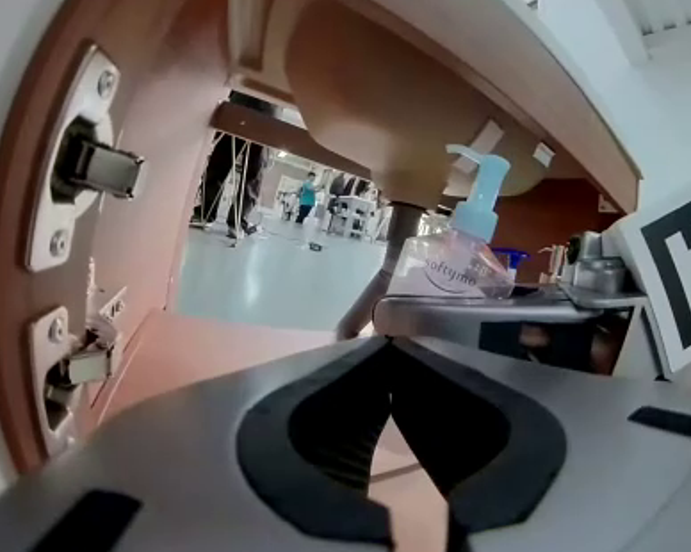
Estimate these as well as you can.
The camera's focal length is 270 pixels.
distance camera the held bottle near 467,260
In centimeters, please. Digits only. Answer: 13.9
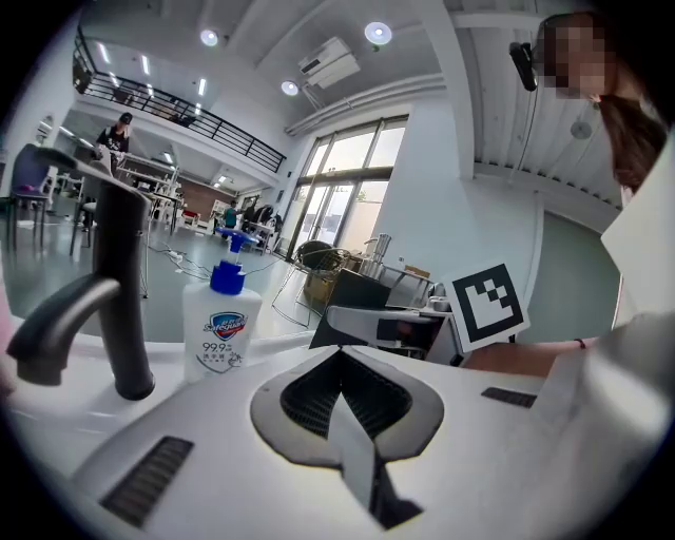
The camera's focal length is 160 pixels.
distance camera the white blue-capped soap bottle near 219,328
In centimeters, please. Digits only. Answer: 11.8
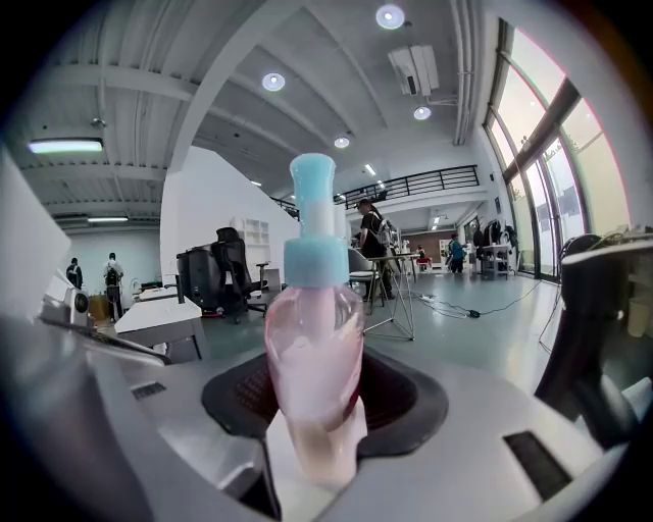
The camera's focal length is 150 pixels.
distance camera the point at 435,349
In centimeters, please. Digits only. Answer: 87.7
